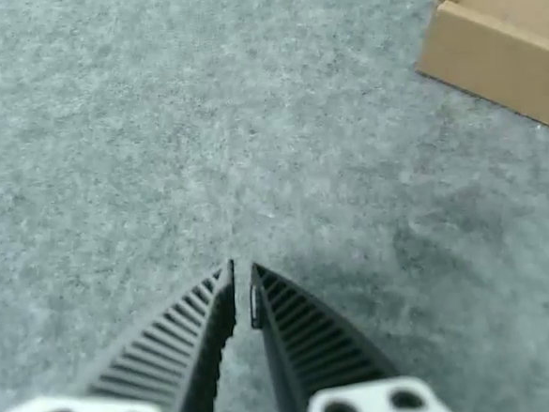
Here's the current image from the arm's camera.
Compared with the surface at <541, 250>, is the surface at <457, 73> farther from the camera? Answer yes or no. Yes
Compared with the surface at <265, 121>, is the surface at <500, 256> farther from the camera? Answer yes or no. No
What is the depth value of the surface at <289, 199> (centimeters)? 17.9 cm
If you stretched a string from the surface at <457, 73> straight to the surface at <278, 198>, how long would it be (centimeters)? 10.0 cm
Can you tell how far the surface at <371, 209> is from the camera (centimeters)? 17.5 cm
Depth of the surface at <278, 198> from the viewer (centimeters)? 17.9 cm
